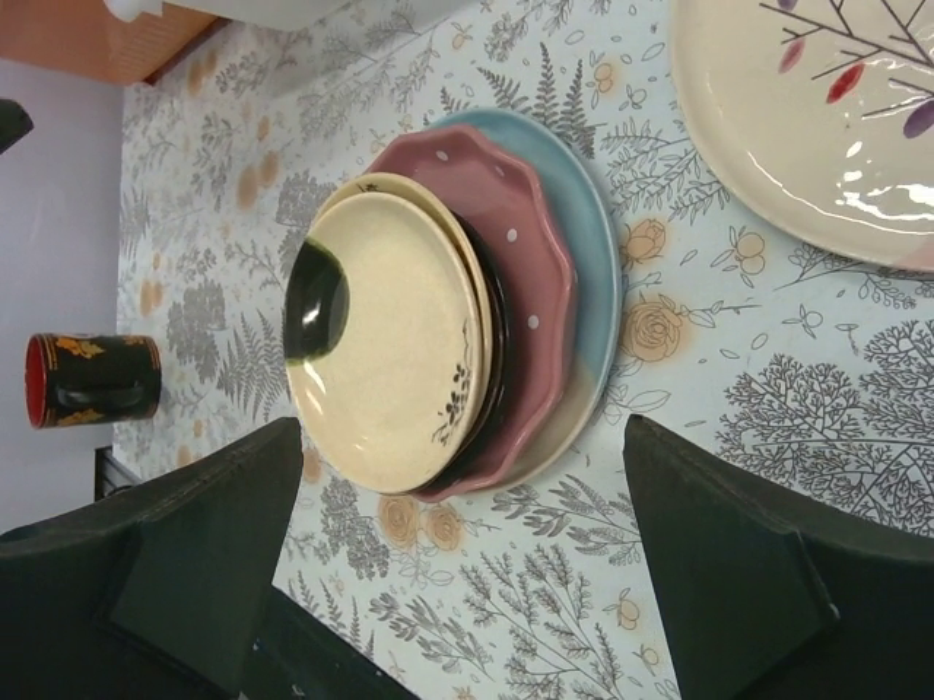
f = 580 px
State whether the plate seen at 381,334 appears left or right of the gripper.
left
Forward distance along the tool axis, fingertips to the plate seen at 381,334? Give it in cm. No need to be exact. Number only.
12
